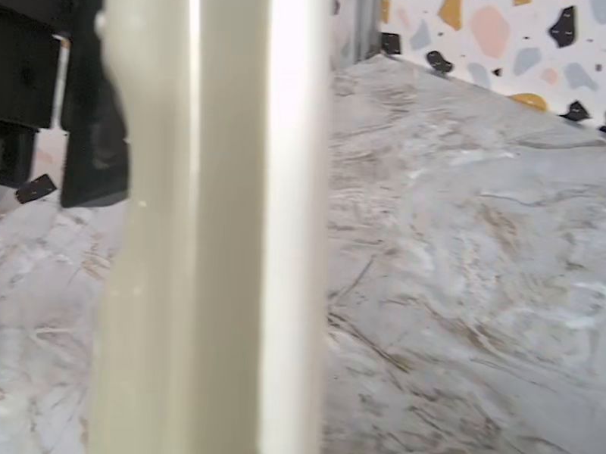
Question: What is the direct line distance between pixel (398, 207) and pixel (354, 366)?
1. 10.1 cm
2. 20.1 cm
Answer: 2

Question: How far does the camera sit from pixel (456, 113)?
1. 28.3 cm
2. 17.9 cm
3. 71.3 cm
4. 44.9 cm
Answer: 3

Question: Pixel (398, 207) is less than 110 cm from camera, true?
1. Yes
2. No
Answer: 1

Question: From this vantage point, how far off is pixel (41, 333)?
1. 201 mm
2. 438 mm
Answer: 2

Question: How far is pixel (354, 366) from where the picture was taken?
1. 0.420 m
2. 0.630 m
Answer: 1

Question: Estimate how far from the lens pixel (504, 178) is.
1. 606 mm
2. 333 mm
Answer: 1

